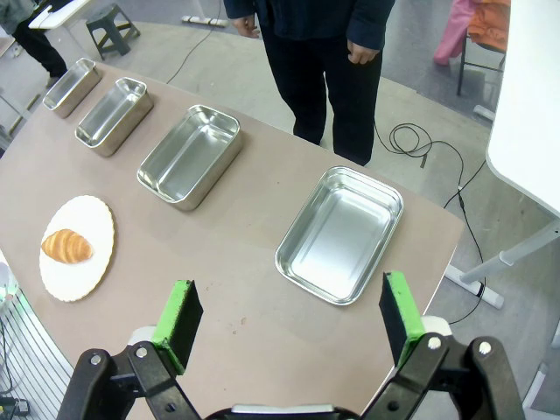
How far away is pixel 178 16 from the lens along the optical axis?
2.328 meters

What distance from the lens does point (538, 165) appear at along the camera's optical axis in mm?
465

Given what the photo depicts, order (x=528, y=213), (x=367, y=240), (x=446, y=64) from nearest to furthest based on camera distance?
(x=367, y=240) < (x=528, y=213) < (x=446, y=64)

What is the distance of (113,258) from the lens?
52.3 cm

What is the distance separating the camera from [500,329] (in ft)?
3.502

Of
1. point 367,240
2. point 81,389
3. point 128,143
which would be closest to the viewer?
point 81,389

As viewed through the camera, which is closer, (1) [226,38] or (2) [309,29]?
(2) [309,29]

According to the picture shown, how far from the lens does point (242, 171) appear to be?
1.784 ft

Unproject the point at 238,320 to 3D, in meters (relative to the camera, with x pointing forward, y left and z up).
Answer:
(0.449, 0.063, -0.155)

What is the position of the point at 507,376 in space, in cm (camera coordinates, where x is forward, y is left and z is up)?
(6.8, -6.8, -4.8)

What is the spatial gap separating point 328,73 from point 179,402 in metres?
0.978

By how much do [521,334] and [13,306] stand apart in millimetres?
1881

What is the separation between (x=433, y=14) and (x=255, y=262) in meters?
2.469

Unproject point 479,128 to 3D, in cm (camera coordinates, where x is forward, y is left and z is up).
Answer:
(147.3, -111.4, 49.2)

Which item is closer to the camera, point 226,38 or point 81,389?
point 81,389

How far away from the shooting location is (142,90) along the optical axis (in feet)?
2.023

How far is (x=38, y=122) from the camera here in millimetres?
744

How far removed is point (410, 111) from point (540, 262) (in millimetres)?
1056

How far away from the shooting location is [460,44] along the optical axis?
4.604 ft

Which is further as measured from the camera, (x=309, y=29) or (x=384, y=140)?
(x=384, y=140)

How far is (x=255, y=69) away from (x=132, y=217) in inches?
65.24

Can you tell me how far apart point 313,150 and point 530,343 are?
1344 millimetres

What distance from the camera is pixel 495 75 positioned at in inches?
62.75
